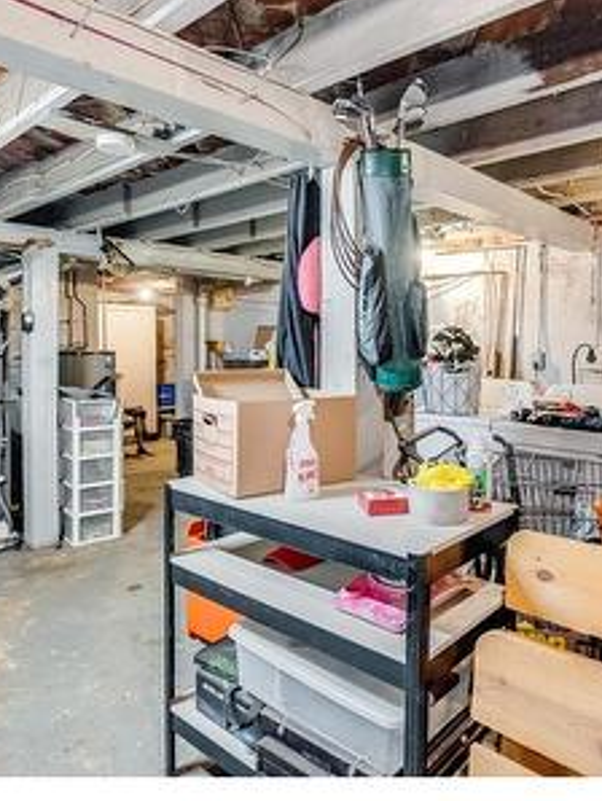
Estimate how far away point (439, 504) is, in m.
1.397
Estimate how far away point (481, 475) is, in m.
1.811
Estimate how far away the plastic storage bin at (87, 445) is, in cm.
431.8
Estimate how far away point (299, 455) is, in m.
1.588
